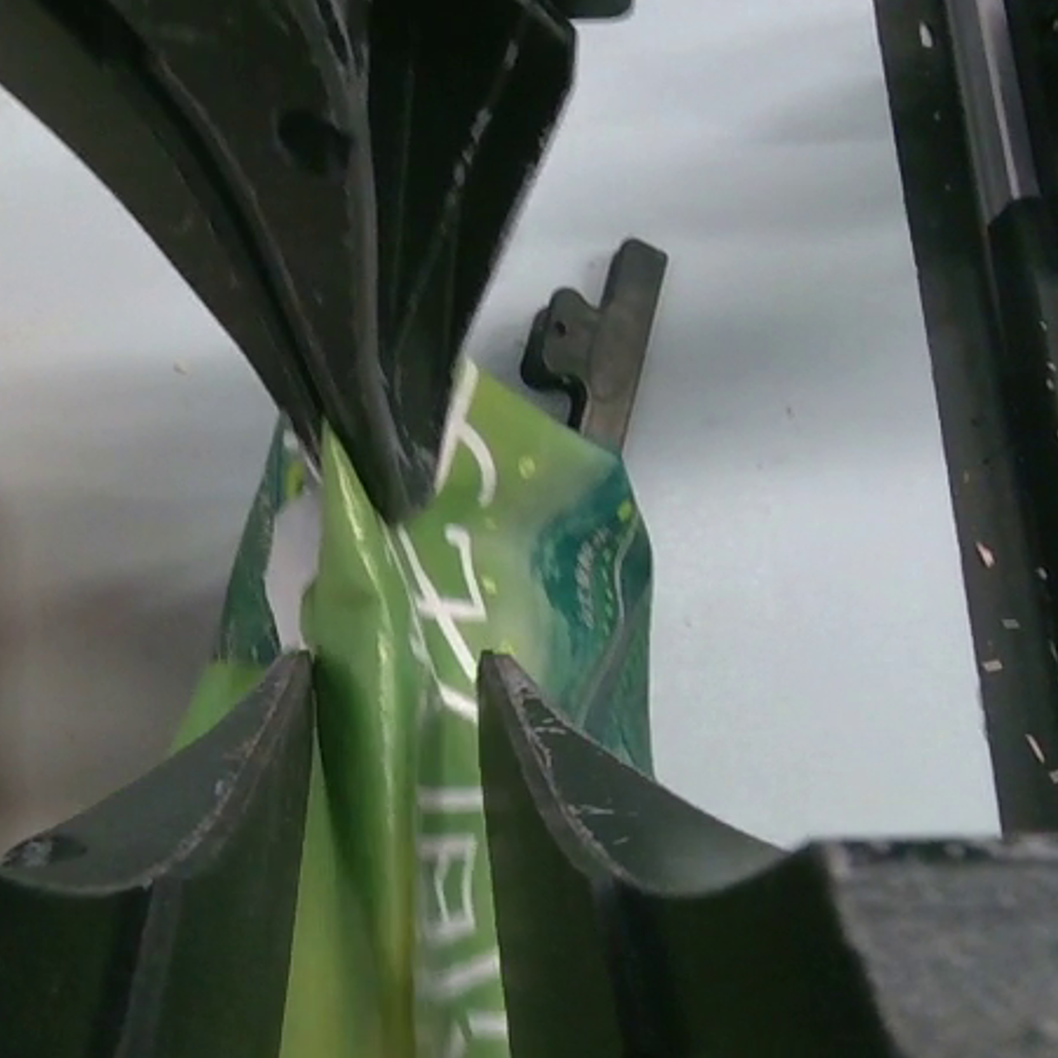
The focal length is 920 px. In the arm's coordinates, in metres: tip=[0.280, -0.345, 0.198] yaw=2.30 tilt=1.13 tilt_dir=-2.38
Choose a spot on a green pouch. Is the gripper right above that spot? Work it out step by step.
Green pouch: pixel (524, 564)
Going straight down, the gripper lands at: (393, 658)
Error right in the image ≈ 0.024 m
Error up in the image ≈ 0.024 m
Image right, in the arm's axes = (cos(yaw), sin(yaw)) = (cos(2.30), sin(2.30)) = (-0.666, 0.746)
Image up, in the arm's axes = (-sin(yaw), cos(yaw)) = (-0.746, -0.666)
Move = error right × image right + error up × image up = 0.024 × (-0.666, 0.746) + 0.024 × (-0.746, -0.666) = (-0.034, 0.002) m
New position = tip + move = (0.280, -0.345) + (-0.034, 0.002) = (0.246, -0.343) m
Distance to move = √((-0.034)² + 0.002²) = 0.034 m
Lined up (within 0.02 m)? 0.034 ≥ 0.02, so no
